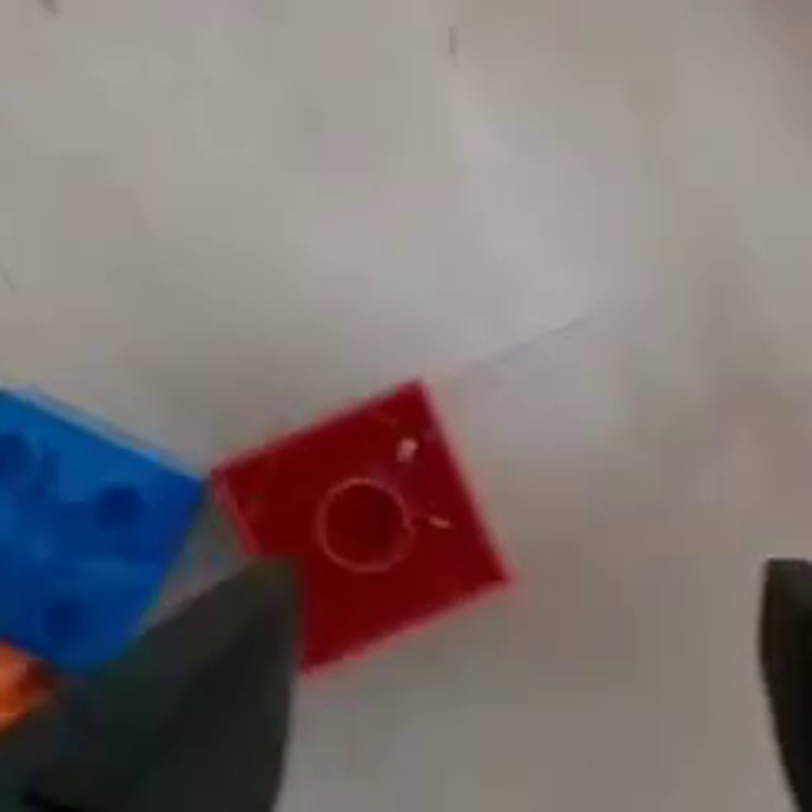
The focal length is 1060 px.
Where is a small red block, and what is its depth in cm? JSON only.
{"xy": [368, 523], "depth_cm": 15.1}
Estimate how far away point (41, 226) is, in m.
0.17
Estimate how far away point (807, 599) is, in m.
0.09
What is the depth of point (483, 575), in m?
0.15
